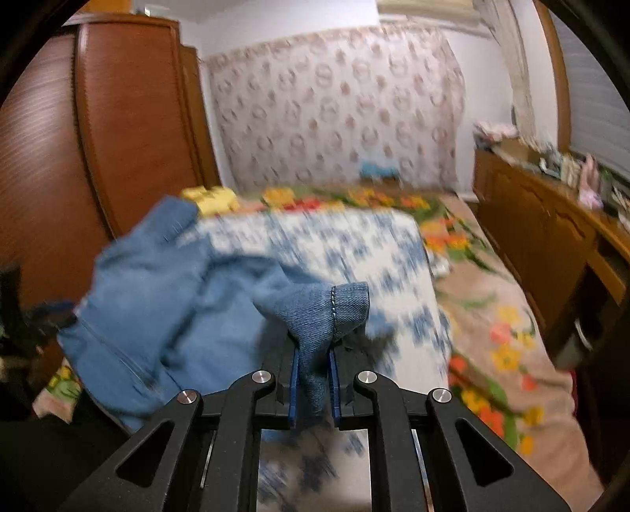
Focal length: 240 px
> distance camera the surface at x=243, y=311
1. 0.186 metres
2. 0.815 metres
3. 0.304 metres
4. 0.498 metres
3.
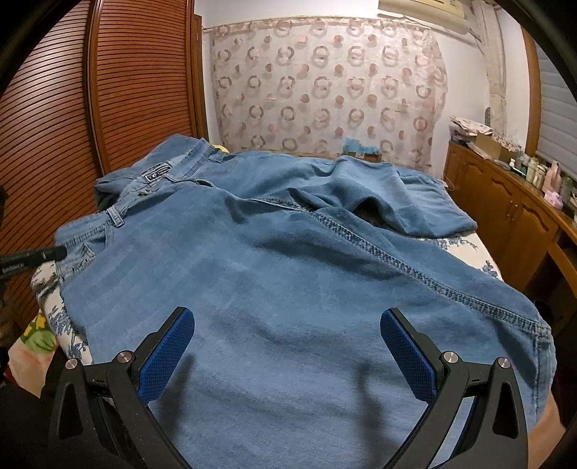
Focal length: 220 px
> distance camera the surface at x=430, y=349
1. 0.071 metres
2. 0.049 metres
1.
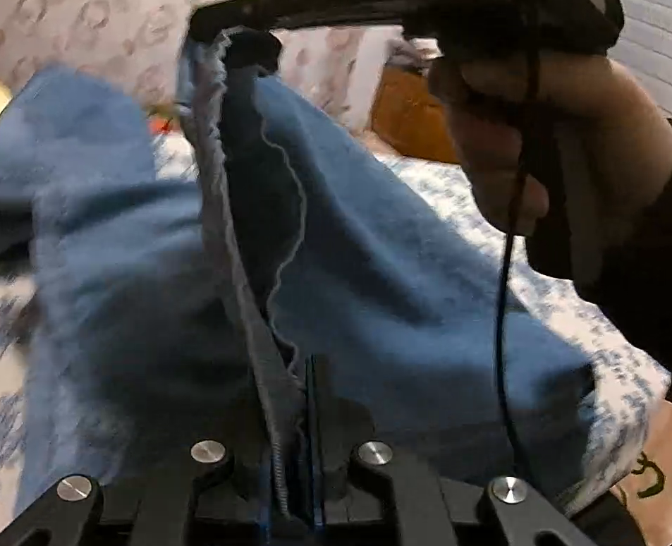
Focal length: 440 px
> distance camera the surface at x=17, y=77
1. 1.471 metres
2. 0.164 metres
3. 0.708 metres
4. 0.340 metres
1.
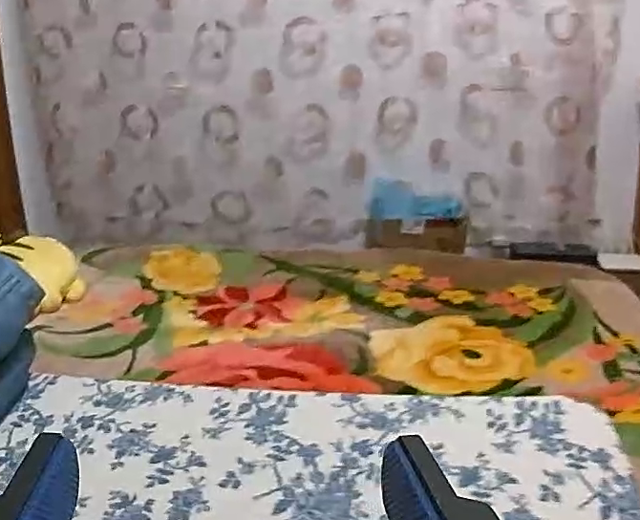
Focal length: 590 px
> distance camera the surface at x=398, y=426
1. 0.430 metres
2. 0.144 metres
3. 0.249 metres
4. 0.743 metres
1.
